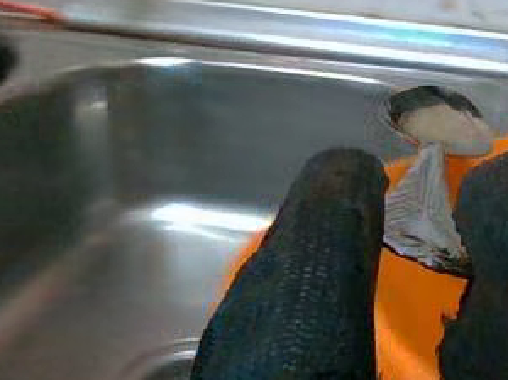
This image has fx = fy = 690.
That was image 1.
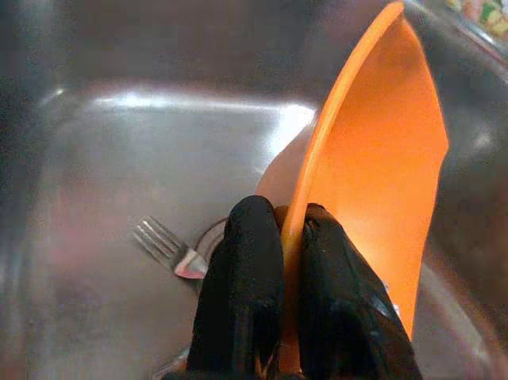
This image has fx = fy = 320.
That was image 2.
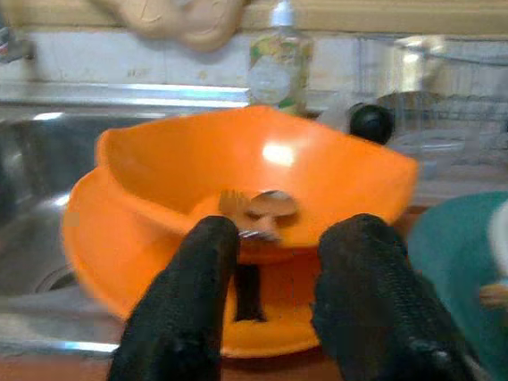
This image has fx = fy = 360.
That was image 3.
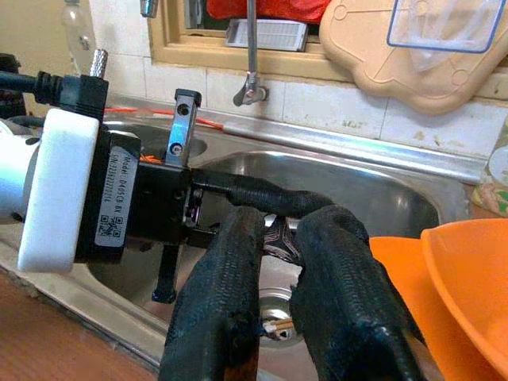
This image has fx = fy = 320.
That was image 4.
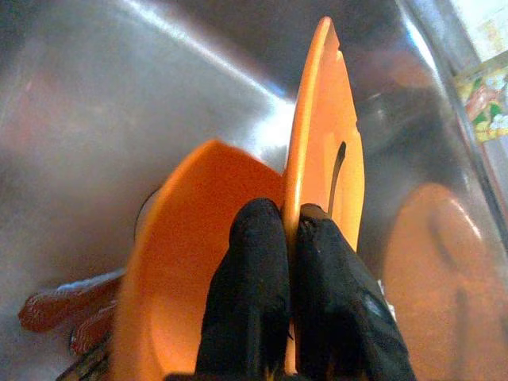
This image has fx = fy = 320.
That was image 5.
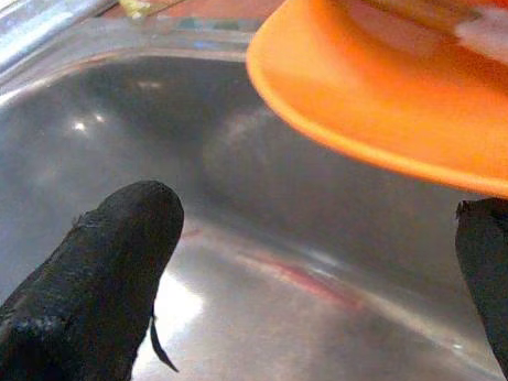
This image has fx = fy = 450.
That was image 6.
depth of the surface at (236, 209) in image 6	31 centimetres
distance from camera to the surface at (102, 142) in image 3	23 centimetres
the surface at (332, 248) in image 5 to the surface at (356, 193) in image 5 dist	19 centimetres
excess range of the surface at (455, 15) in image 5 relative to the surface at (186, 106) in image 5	9 centimetres
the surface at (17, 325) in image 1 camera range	54 centimetres
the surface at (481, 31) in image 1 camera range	55 centimetres
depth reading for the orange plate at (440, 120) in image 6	11 centimetres
